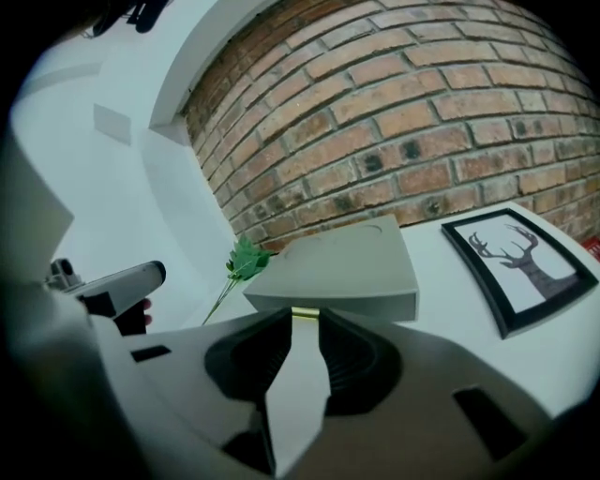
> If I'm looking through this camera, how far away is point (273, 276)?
22.6 cm.
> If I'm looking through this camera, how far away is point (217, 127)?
33.6 cm.
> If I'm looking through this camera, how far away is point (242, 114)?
29.1 cm.
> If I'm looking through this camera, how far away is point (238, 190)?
41.1 cm.
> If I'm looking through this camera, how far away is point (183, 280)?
35.5 cm.
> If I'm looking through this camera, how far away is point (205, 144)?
38.4 cm.
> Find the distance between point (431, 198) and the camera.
21.7 cm.
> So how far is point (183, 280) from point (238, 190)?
33.7 cm.
